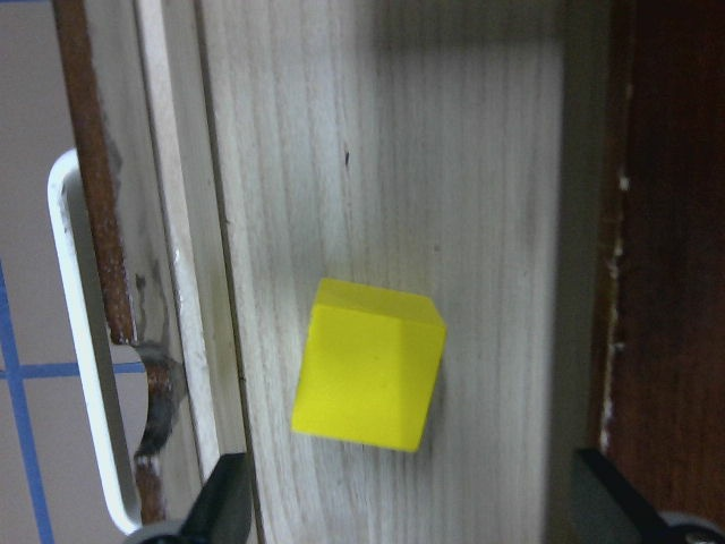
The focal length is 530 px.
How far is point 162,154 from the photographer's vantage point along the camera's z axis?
18.2 centimetres

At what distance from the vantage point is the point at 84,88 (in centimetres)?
14.8

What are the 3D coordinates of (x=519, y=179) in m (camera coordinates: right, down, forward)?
(0.066, -0.041, 0.226)

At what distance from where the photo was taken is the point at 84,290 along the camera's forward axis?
0.199 m

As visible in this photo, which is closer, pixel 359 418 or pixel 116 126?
pixel 116 126

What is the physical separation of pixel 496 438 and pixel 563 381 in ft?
0.135

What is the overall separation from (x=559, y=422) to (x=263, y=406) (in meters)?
0.140

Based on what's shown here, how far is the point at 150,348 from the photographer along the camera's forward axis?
0.579 ft

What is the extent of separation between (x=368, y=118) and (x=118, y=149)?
0.102 m

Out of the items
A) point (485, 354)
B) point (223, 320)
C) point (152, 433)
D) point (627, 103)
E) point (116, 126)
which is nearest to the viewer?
point (627, 103)

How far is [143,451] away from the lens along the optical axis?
0.573ft

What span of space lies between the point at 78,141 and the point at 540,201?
0.177m

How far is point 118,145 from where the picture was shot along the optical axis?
0.516ft

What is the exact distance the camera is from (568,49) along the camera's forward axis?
8.48 inches

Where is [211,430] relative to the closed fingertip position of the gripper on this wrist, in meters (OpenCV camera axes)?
(-0.072, 0.003, 0.043)

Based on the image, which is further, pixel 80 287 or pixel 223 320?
pixel 223 320

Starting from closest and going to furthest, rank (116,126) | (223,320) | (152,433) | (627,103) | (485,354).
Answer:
(627,103), (116,126), (152,433), (223,320), (485,354)

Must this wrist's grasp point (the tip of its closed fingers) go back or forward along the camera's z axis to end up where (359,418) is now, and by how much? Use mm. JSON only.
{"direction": "forward", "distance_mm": 32}

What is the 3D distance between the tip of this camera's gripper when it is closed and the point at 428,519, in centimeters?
11.8

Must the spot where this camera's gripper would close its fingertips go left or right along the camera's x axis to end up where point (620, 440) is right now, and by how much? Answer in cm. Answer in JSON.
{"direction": "right", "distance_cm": 6.3}

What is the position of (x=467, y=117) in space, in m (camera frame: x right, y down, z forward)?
(0.043, -0.066, 0.220)

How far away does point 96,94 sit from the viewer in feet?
0.489

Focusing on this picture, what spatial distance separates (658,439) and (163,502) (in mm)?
159

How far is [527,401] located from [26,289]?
12.64 inches

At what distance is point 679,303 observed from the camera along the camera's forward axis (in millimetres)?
147

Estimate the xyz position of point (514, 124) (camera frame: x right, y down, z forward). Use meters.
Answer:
(0.063, -0.063, 0.221)
